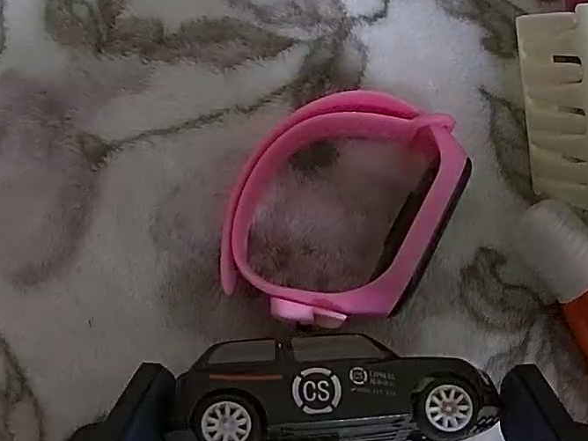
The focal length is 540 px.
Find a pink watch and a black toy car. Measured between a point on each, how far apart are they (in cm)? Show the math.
Pink watch: at (348, 113), depth ≈ 13.1 cm
Black toy car: at (260, 403), depth ≈ 10.2 cm
Offset in the image plane ≈ 6.5 cm
Depth offset = 13.1 - 10.2 = 2.9 cm
Distance = √(offset in the image plane² + depth offset²) = √(6.5² + 2.9²) = 7.1 cm
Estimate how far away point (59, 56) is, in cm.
14.2
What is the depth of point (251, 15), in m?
0.150
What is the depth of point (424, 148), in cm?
13.7
